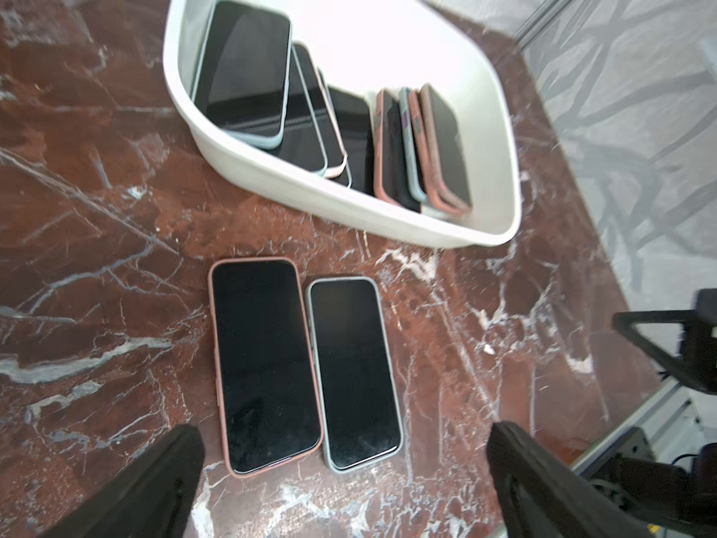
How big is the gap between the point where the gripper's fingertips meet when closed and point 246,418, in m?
0.151

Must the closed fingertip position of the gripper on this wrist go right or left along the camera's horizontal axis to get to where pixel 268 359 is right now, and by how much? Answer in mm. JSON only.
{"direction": "left", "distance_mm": 67}

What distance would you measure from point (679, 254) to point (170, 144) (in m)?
0.807

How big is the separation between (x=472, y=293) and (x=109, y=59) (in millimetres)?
429

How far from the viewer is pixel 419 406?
0.985 ft

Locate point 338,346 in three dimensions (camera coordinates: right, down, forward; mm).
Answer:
(-19, 64, 266)

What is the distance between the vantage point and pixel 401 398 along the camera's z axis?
0.964 feet

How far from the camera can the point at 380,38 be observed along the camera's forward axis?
389 millimetres

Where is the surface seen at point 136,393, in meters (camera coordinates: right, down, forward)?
(-0.150, 0.079, 0.196)

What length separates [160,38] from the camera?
27.7cm

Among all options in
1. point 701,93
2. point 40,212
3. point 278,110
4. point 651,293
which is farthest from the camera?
point 651,293

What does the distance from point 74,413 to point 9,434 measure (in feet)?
0.095

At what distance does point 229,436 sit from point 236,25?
1.086 feet

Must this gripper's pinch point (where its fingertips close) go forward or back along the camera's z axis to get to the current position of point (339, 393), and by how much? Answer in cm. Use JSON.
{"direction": "forward", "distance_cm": 15.9}

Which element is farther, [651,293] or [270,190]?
[651,293]

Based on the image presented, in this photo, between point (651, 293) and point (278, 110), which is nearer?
point (278, 110)

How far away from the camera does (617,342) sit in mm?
522

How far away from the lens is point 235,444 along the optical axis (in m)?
0.207

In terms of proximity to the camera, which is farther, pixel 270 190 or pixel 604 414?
pixel 604 414

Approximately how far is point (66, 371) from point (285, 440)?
5.88 inches

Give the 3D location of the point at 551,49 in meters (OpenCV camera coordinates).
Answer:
(0.433, -0.463, 0.699)

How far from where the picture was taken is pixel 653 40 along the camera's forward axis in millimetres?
568

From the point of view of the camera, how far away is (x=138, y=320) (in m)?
0.208

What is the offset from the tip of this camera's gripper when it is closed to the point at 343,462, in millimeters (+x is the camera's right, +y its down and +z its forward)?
(-8, 95, 146)

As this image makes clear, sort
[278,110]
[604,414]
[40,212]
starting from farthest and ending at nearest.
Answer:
[604,414] → [278,110] → [40,212]

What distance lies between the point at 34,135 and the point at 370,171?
281mm

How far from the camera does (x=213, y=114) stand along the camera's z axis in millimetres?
238
